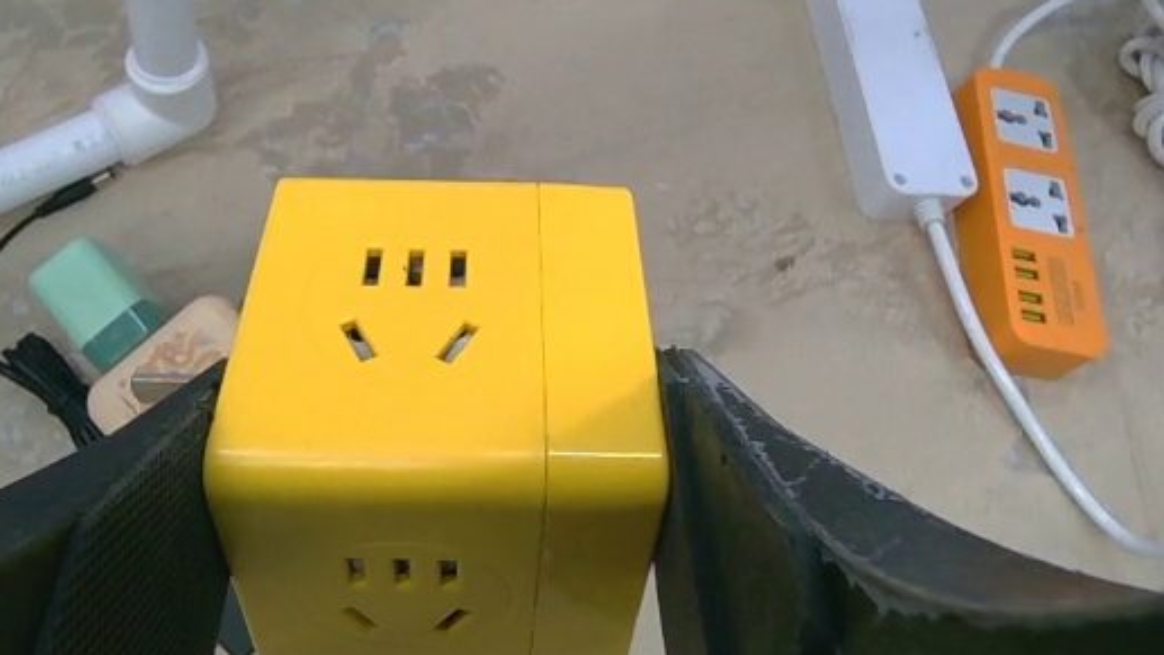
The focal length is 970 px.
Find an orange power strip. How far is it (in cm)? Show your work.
Location: (1021, 221)
Edges: (989, 67), (1050, 377)
Size in the image = sqrt((1050 - 989)^2 + (377 - 67)^2) = 316 px
True size: about 16.3 cm
Distance = focal length * true size / size in the image = 970 * 16.3 / 316 = 50.0 cm
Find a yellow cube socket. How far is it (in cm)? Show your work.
Location: (437, 467)
Edges: (215, 423), (663, 430)
Size in the image = sqrt((663 - 215)^2 + (430 - 423)^2) = 448 px
True size: about 5.7 cm
Distance = focal length * true size / size in the image = 970 * 5.7 / 448 = 12.3 cm
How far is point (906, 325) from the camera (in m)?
0.461
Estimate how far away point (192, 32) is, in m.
0.384
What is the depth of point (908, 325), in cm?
46.1
